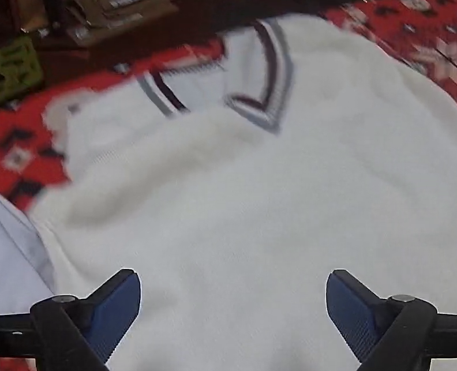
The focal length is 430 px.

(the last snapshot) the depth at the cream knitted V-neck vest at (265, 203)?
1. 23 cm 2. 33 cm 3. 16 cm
2
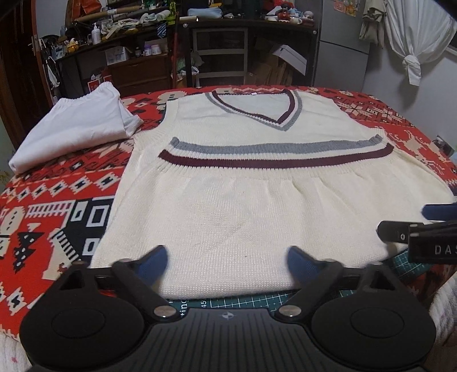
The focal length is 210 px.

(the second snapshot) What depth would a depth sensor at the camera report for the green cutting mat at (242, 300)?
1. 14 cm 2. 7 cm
1
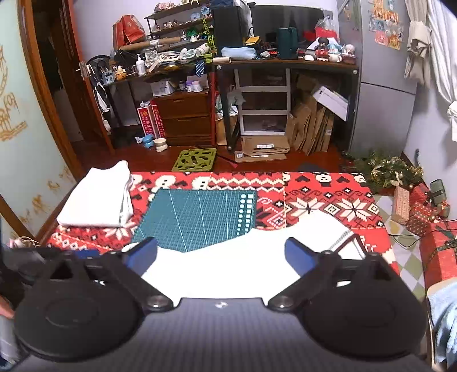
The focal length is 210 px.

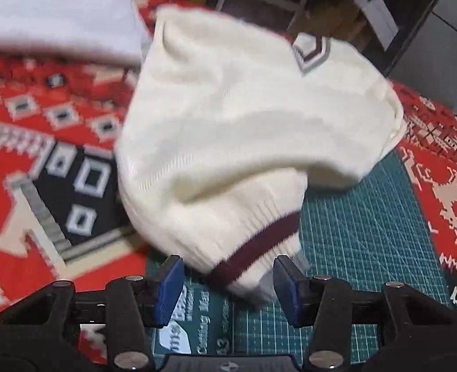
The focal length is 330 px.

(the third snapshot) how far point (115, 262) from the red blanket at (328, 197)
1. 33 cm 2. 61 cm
2
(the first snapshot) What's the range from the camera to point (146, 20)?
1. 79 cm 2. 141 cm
2
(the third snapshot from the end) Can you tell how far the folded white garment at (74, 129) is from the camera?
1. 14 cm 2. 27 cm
2
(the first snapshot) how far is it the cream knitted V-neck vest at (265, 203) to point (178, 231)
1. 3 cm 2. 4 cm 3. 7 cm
3
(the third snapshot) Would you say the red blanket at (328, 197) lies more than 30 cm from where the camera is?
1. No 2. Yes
2
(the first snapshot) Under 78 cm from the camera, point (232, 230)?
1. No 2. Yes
2
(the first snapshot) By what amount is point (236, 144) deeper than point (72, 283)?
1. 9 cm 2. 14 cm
1
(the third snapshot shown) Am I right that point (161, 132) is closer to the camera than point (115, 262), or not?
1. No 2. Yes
1
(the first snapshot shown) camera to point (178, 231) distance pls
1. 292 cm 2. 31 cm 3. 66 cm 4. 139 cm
2
